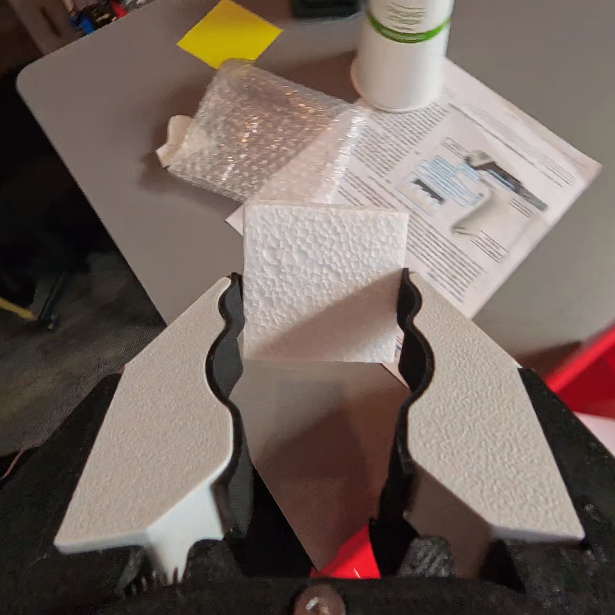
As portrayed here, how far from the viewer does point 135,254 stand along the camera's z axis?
0.391 meters

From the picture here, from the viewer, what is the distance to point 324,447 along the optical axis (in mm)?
338

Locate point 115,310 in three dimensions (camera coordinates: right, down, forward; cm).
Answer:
(-63.0, 1.2, 145.5)

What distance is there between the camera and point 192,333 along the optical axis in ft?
0.344

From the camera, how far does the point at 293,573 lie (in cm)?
54.1

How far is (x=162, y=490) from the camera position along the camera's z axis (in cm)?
6.9

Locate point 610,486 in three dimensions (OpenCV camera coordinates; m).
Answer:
(0.048, 0.028, 0.066)

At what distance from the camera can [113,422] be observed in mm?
82

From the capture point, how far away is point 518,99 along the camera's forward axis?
1.382ft

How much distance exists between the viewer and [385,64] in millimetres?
381

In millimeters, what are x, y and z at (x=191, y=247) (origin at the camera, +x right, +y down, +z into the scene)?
(-103, -53, 391)

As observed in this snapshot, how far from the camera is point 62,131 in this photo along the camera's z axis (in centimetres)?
42.9
